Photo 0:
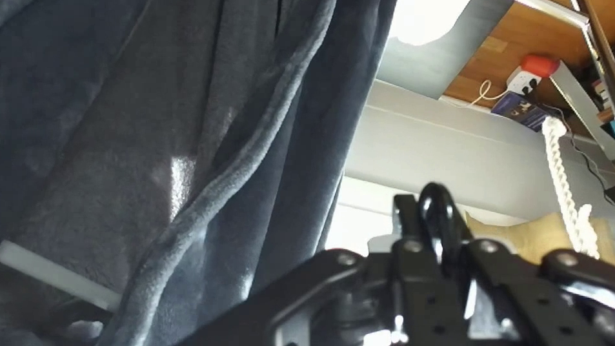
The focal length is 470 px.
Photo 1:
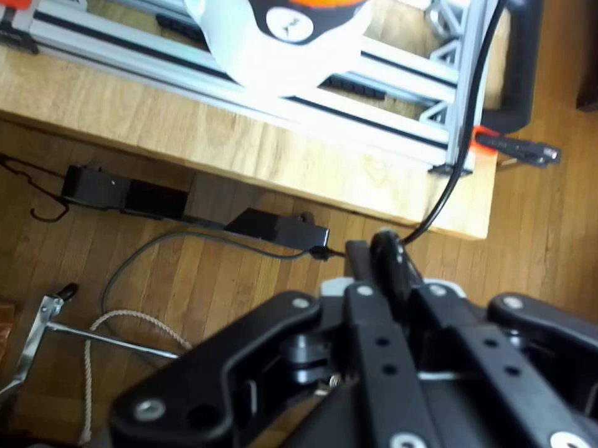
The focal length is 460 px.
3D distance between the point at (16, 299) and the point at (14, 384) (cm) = 22.1
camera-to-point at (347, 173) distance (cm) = 50.6
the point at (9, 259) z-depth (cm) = 104.2
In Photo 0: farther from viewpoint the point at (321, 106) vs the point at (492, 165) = point at (492, 165)
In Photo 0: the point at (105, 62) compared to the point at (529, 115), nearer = point at (105, 62)
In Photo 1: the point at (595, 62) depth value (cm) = 160.1
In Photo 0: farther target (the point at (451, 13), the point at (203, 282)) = point at (451, 13)
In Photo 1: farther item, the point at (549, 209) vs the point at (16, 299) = point at (549, 209)
